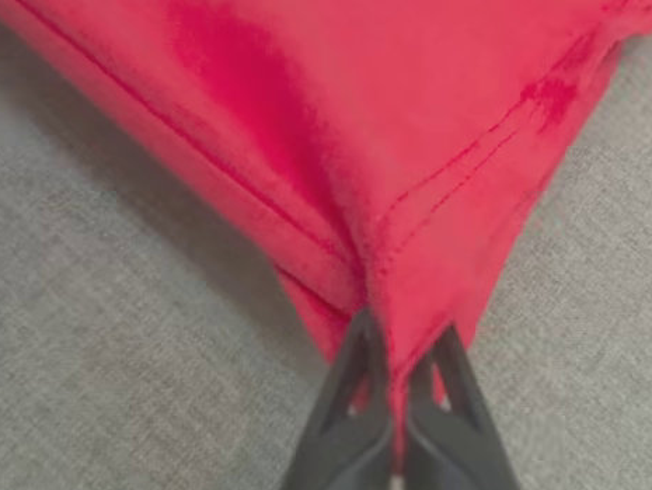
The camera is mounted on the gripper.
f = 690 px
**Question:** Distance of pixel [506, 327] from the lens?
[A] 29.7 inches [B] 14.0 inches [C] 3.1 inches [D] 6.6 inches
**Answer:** D

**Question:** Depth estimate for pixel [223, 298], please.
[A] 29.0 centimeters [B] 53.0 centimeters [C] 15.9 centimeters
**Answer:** C

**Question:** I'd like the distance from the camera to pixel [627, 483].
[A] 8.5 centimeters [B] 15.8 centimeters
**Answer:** B

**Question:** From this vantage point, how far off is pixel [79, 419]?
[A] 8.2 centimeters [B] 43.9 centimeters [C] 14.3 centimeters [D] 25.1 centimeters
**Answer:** C

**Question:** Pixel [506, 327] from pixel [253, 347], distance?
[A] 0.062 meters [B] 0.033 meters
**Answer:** A

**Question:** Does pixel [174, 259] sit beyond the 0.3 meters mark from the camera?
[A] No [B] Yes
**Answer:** A

